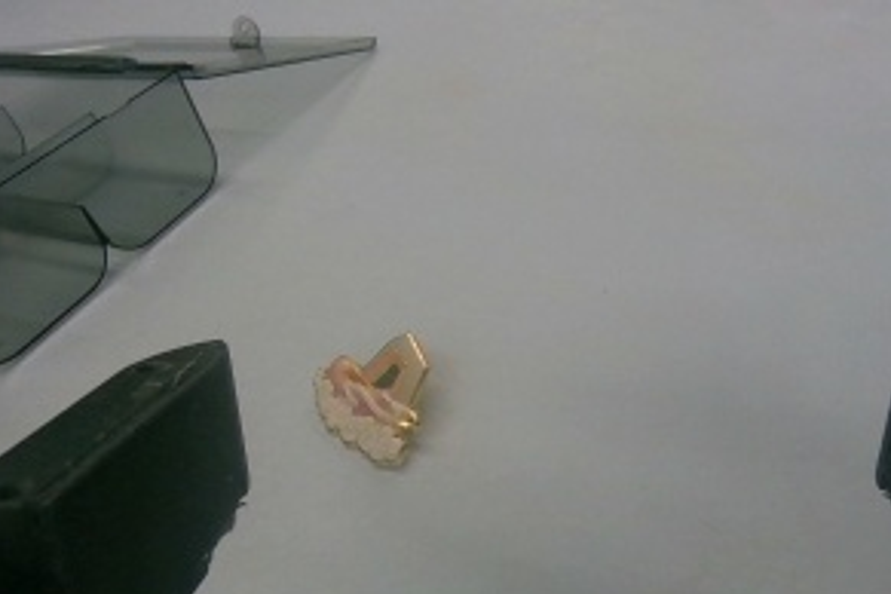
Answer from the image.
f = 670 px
width across the small gold pin (centimetres) = 2.4
the small gold pin distance from lens (centimetres) = 16.7
